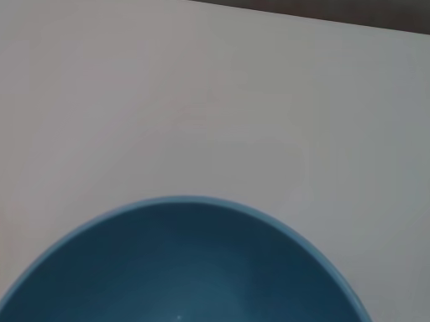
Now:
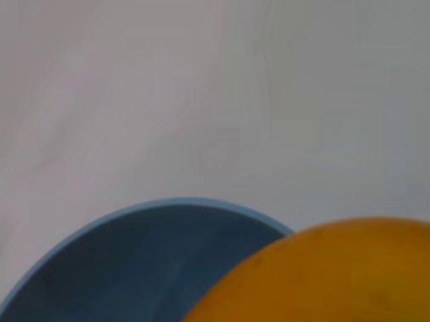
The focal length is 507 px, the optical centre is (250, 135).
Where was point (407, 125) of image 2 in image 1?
[254, 171]
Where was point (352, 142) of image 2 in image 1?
[210, 184]
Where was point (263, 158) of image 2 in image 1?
[135, 198]
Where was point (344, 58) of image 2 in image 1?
[210, 123]
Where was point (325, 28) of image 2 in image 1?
[196, 103]
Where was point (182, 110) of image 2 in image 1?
[69, 162]
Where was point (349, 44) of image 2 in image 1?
[214, 113]
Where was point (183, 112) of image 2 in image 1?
[69, 164]
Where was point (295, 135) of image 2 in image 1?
[164, 180]
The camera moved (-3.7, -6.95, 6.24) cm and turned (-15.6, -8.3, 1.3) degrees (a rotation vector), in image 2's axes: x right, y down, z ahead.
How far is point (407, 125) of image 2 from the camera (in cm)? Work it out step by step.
Same point in image 1: (254, 171)
Lens distortion: small
Without the rotation = (254, 171) rotated by (15.6, 8.3, -1.3) degrees = (329, 30)
Shift in y = 30 - 125 = -95 px
Pixels from centre = 30 - 135 = -105 px
Depth = (focal length · move down - pixels from centre · move ahead) / shift = (507 · (-6.95) - (-105) · 6.24) / (-95) = (-3523.65 - (-655.2)) / (-95) = -2868.45 / (-95) = 30.2 cm
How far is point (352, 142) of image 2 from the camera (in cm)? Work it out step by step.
Same point in image 1: (210, 184)
Lens distortion: small
Without the rotation = (210, 184) rotated by (15.6, 8.3, -1.3) degrees = (284, 45)
Shift in y = 45 - 142 = -97 px
Pixels from centre = 45 - 135 = -90 px
Depth = (focal length · move down - pixels from centre · move ahead) / shift = (507 · (-6.95) - (-90) · 6.24) / (-97) = (-3523.65 - (-561.6)) / (-97) = -2962.05 / (-97) = 30.5 cm
